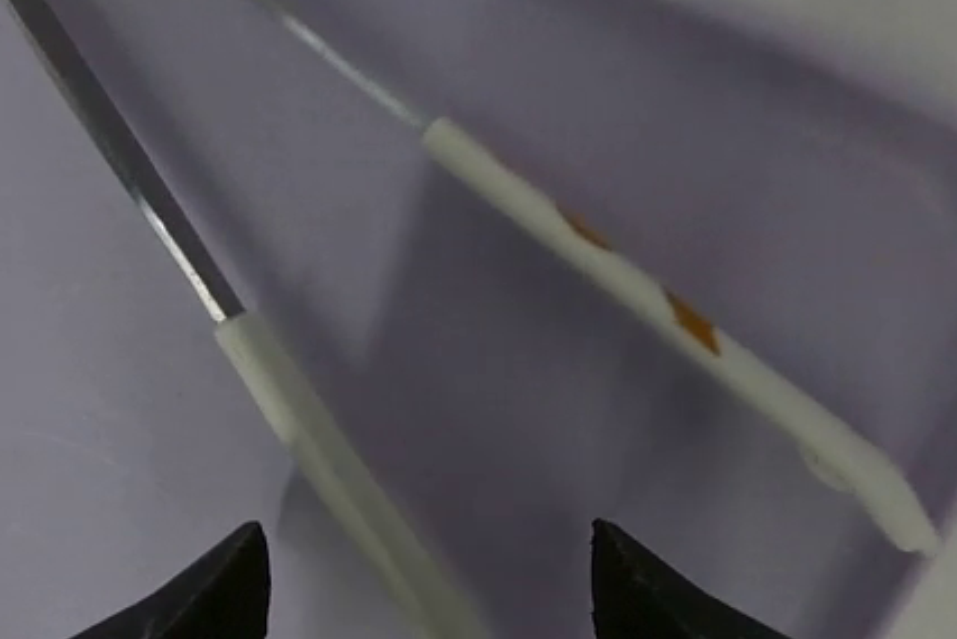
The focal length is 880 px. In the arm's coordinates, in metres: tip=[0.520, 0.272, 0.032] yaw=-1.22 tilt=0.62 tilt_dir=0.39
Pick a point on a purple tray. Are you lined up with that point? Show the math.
Purple tray: at (848, 229)
Going straight down, the gripper lands at: (427, 514)
Offset right in the picture ≈ 0.069 m
Offset up in the picture ≈ 0.049 m
Picture right, in the arm's axes = (cos(yaw), sin(yaw)) = (cos(-1.22), sin(-1.22)) = (0.344, -0.939)
Picture up, in the arm's axes = (-sin(yaw), cos(yaw)) = (0.939, 0.344)
Move = offset right · picture right + offset up · picture up = 0.069 · (0.344, -0.939) + 0.049 · (0.939, 0.344) = (0.070, -0.048) m
Goal = tip + move = (0.520, 0.272) + (0.070, -0.048) = (0.590, 0.224) m
Distance to move = √(0.070² + (-0.048)²) = 0.085 m
Lined up (within 0.02 m)? 0.085 ≥ 0.02, so no
